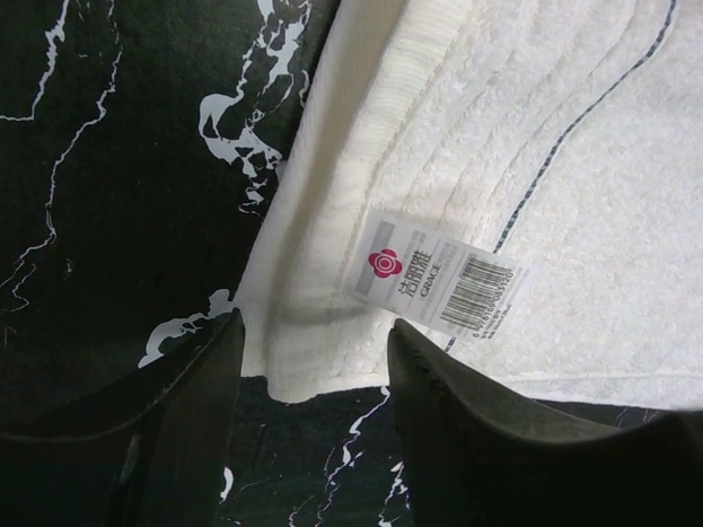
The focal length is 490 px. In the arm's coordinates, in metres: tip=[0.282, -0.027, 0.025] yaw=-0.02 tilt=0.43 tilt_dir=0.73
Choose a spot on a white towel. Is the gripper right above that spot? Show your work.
White towel: pixel (568, 121)
Spot straight below the gripper: (308, 314)
Gap right in the picture ≈ 0.085 m
Gap up in the picture ≈ 0.052 m
Picture right, in the arm's axes = (cos(yaw), sin(yaw)) = (cos(-0.02), sin(-0.02)) = (1.000, -0.020)
Picture up, in the arm's axes = (-sin(yaw), cos(yaw)) = (0.020, 1.000)
Move = gap right × picture right + gap up × picture up = 0.085 × (1.000, -0.020) + 0.052 × (0.020, 1.000) = (0.086, 0.050) m
New position = tip + move = (0.282, -0.027) + (0.086, 0.050) = (0.368, 0.023) m
Distance to move = √(0.086² + 0.050²) = 0.099 m
Lined up (within 0.02 m)? 0.099 ≥ 0.02, so no
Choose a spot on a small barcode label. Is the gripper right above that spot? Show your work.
Small barcode label: pixel (477, 292)
Spot straight below the gripper: (308, 314)
Gap right in the picture ≈ 0.046 m
Gap up in the picture ≈ 0.012 m
Picture right, in the arm's axes = (cos(yaw), sin(yaw)) = (cos(-0.02), sin(-0.02)) = (1.000, -0.020)
Picture up, in the arm's axes = (-sin(yaw), cos(yaw)) = (0.020, 1.000)
Move = gap right × picture right + gap up × picture up = 0.046 × (1.000, -0.020) + 0.012 × (0.020, 1.000) = (0.046, 0.011) m
New position = tip + move = (0.282, -0.027) + (0.046, 0.011) = (0.328, -0.016) m
Distance to move = √(0.046² + 0.011²) = 0.047 m
Lined up (within 0.02 m)? 0.047 ≥ 0.02, so no
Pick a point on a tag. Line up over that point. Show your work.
Tag: pixel (448, 284)
Spot straight below the gripper: (308, 314)
Gap right in the picture ≈ 0.039 m
Gap up in the picture ≈ 0.013 m
Picture right, in the arm's axes = (cos(yaw), sin(yaw)) = (cos(-0.02), sin(-0.02)) = (1.000, -0.020)
Picture up, in the arm's axes = (-sin(yaw), cos(yaw)) = (0.020, 1.000)
Move = gap right × picture right + gap up × picture up = 0.039 × (1.000, -0.020) + 0.013 × (0.020, 1.000) = (0.039, 0.012) m
New position = tip + move = (0.282, -0.027) + (0.039, 0.012) = (0.321, -0.015) m
Distance to move = √(0.039² + 0.012²) = 0.041 m
Lined up before moving (within 0.02 m)? 0.041 ≥ 0.02, so no
